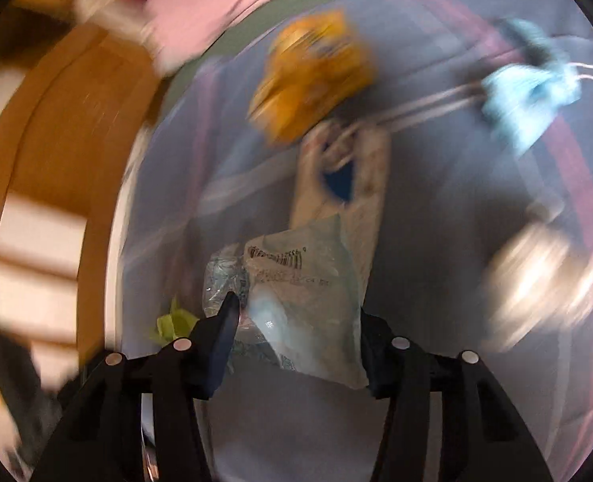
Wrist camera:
I want to know how far the spot at pixel (203,326) is from the camera.
=> Roughly 88 millimeters.
distance camera the spot at pixel (139,52)
=> Roughly 516 millimeters.
Give me the depth of the spot at pixel (459,361).
=> Roughly 66 millimeters.
What is the true 3D distance from the spot at pixel (201,166) to the spot at pixel (465,260)?
=> Roughly 289 millimeters.
I need to know: is the spot at pixel (131,356) over 600 millimeters from the camera?
=> No.
Quick one: depth of the spot at pixel (348,400)?
=> Roughly 125 millimeters.
